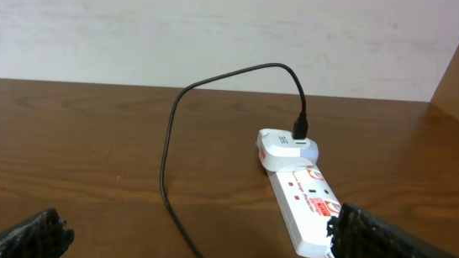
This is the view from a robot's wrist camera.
fingertips to the white adapter at (308, 203) (cm): 24
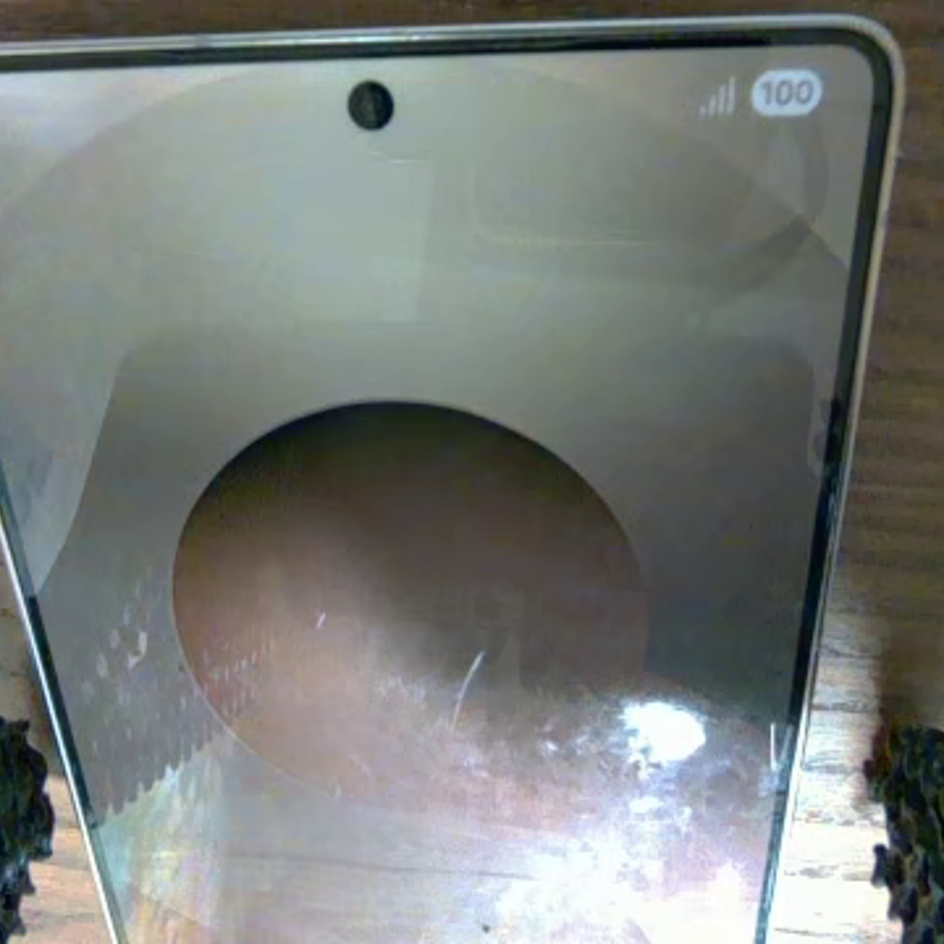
fingertips to the phone at (405, 292) (cm): 6
